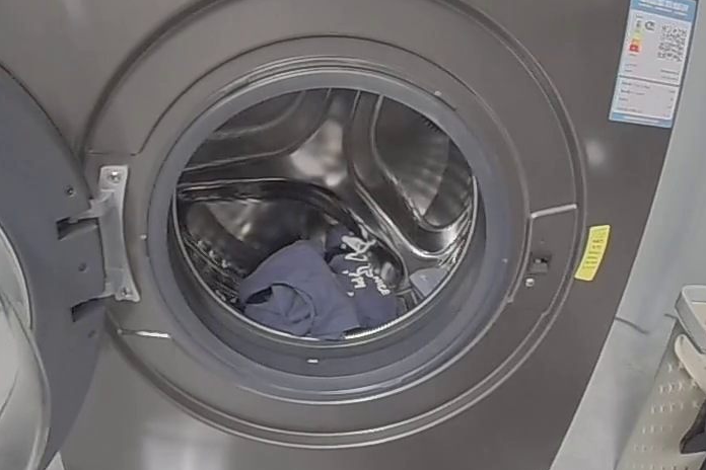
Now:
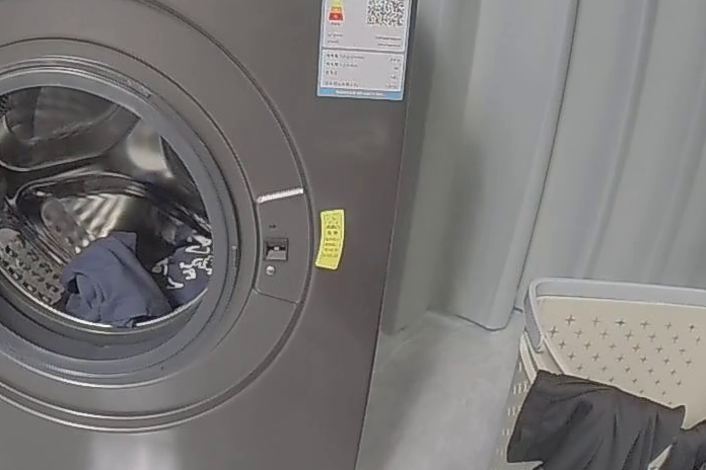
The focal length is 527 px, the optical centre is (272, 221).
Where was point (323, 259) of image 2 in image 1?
[581, 272]
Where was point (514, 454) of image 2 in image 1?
[692, 446]
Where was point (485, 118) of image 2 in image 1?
hidden
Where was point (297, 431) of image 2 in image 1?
[512, 435]
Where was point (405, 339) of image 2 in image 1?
hidden
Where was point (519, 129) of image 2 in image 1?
hidden
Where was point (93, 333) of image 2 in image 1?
[302, 347]
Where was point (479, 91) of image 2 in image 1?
hidden
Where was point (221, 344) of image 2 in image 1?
[465, 355]
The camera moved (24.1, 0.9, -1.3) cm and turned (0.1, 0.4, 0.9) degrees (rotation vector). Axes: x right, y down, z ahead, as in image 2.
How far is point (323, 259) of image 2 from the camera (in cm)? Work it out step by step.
Match in image 1: (581, 272)
Lens distortion: too large to triangulate
Depth by eye ≈ 46.2 cm
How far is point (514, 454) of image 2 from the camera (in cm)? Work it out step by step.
Match in image 1: (692, 446)
Lens distortion: too large to triangulate
Depth by eye ≈ 51.9 cm
